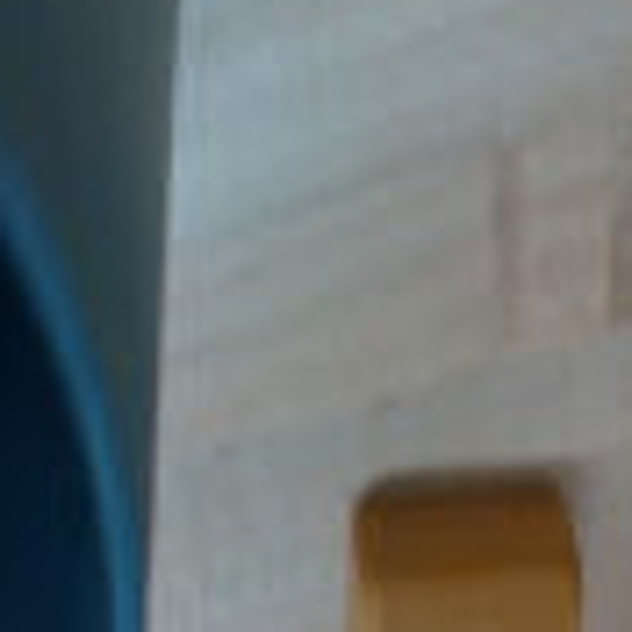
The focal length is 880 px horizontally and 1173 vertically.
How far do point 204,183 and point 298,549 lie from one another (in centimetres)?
6.6

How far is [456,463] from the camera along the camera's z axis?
17.7 centimetres

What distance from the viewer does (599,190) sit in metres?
0.155

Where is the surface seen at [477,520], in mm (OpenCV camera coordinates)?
(32, 30, 176)

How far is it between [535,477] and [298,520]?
4.8 cm

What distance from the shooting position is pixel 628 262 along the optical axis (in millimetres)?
161

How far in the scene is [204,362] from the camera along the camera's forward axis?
162mm

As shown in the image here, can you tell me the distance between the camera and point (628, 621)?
7.89 inches

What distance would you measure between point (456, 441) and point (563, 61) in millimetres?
58

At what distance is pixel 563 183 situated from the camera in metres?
0.153

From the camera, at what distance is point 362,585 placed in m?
0.171

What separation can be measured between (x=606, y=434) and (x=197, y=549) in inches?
3.28

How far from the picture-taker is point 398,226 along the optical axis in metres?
0.154

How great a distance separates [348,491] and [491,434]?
0.096 feet

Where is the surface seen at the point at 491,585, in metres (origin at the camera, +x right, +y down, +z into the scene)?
(0.034, 0.039, 0.171)

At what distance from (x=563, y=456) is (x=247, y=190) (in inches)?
3.03

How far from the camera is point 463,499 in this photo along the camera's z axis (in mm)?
178

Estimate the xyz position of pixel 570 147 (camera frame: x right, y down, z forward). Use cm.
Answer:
(4.2, -2.1, 15.1)
